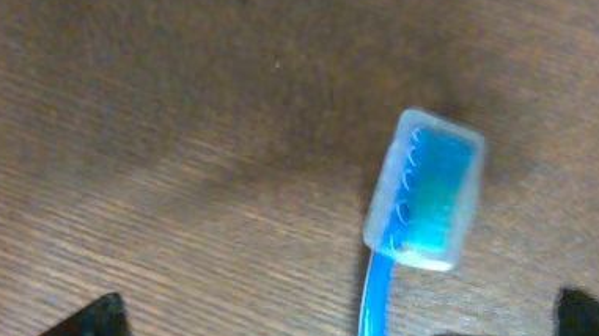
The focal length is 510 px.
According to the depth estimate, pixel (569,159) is 13.4cm from the camera.
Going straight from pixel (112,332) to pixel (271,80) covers 7.6cm.
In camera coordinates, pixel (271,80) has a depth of 14.1cm.
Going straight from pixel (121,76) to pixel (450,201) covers 9.6cm.
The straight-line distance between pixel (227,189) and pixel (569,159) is 9.4cm.
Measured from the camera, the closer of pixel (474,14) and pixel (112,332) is pixel (112,332).
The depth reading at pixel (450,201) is 12.4cm.
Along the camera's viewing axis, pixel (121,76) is 14.5cm out.
